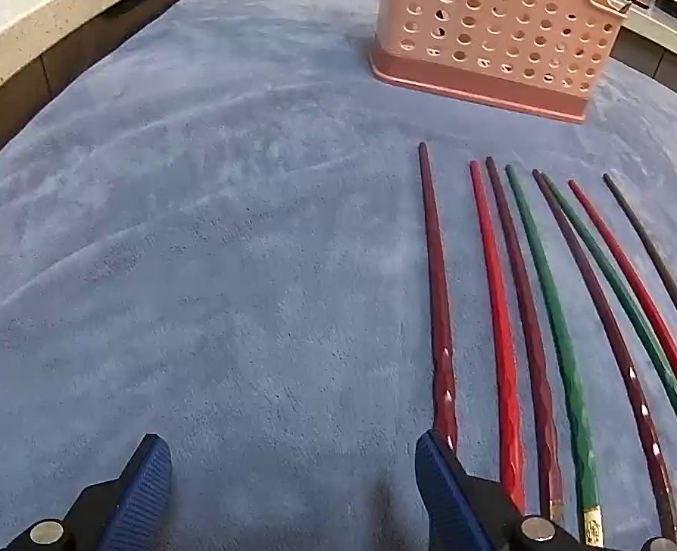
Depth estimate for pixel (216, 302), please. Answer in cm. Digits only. 18.0
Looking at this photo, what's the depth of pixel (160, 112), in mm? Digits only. 262
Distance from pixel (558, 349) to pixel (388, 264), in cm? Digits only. 8.6
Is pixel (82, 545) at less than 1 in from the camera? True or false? False.
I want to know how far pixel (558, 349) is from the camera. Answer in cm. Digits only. 19.0
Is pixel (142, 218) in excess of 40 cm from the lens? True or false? False.
